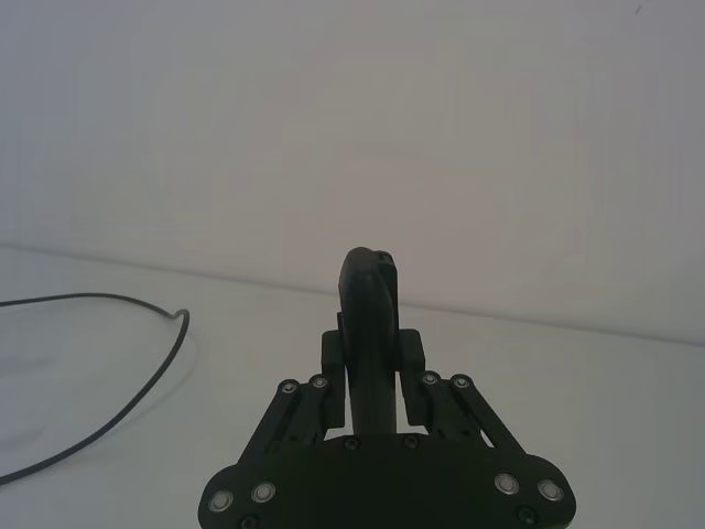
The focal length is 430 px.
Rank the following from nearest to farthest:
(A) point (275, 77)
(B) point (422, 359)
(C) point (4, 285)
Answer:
(B) point (422, 359) → (A) point (275, 77) → (C) point (4, 285)

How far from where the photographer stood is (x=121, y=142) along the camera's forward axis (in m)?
0.522

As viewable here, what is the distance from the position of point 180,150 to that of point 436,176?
299 mm

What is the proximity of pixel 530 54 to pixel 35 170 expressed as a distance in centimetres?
62.1

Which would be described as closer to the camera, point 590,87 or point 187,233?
point 590,87

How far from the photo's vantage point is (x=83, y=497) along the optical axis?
257 mm

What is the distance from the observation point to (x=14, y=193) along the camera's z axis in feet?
1.992

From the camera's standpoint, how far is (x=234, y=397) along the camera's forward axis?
1.087 feet

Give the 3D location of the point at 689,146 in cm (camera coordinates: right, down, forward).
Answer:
(28.5, -10.1, 36.5)

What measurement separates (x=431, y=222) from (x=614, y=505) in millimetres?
286

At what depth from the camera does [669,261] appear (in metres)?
0.405

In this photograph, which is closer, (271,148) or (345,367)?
(345,367)

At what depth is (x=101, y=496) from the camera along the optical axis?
10.13 inches

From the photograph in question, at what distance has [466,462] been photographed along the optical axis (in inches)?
4.24

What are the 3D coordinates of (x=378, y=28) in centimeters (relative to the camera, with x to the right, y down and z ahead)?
(2.2, -21.5, 39.1)

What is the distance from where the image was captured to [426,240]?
0.466m

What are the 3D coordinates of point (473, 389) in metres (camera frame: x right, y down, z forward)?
(0.040, 0.042, 0.144)

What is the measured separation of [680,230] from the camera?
1.288ft

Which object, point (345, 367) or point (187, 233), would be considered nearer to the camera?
point (345, 367)

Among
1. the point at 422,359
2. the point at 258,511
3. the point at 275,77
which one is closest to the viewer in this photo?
the point at 258,511

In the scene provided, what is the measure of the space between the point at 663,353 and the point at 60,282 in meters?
0.657

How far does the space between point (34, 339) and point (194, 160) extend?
0.246m

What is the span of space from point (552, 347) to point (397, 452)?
1.079 feet
